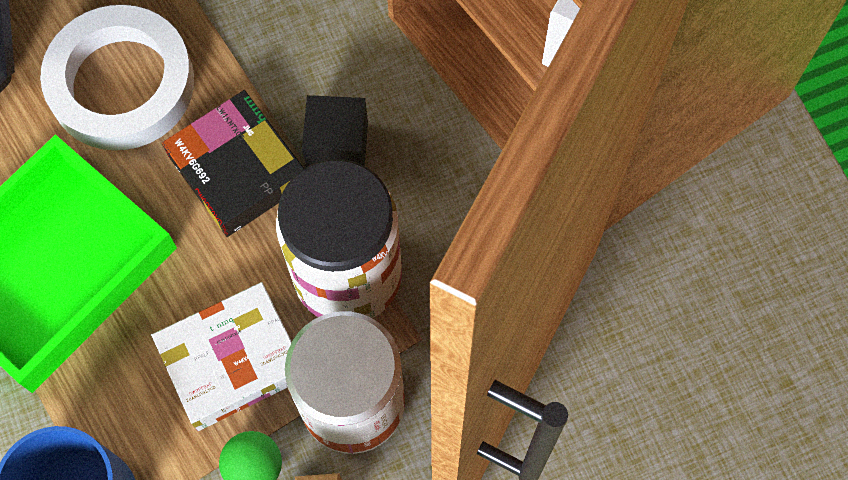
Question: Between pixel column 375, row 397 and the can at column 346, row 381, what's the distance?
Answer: Roughly 2.1 cm

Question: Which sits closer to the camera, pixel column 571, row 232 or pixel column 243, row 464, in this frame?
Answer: Pixel column 571, row 232

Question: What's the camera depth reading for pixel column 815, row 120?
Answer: Roughly 197.4 cm

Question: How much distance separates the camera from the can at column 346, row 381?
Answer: Roughly 79.7 cm

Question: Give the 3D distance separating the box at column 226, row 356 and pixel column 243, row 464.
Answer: Roughly 8.1 cm

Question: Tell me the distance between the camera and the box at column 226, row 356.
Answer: Roughly 88.7 cm

